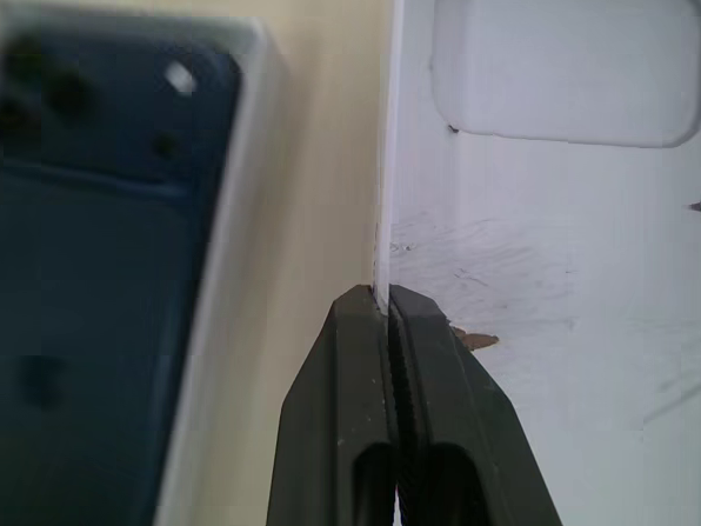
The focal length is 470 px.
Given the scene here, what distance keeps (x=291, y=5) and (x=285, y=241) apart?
0.070 metres

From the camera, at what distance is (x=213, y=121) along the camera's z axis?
0.426ft

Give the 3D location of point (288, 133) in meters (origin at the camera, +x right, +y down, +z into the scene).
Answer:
(-0.018, -0.038, 0.134)

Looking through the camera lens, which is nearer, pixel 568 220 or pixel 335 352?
pixel 335 352

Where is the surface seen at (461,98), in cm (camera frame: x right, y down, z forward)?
(3.0, -4.5, 12.6)

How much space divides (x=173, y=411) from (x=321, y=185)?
0.076m

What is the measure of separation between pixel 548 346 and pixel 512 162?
0.165 feet

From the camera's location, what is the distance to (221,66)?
0.129m

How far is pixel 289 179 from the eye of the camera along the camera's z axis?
0.134 metres

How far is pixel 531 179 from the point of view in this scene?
127 millimetres

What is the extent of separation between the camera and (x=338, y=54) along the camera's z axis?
0.131 meters

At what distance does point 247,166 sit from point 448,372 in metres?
0.090

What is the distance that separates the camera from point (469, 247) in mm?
125

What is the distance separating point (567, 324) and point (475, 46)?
0.259 ft

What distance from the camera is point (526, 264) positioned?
4.96 inches

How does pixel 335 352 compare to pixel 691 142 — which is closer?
pixel 335 352

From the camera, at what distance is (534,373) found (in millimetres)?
124

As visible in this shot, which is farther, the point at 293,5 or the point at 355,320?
the point at 293,5

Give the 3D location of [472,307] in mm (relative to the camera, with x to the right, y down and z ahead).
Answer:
(32, 12, 123)

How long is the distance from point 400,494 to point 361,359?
0.019 m

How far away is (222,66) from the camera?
0.129m
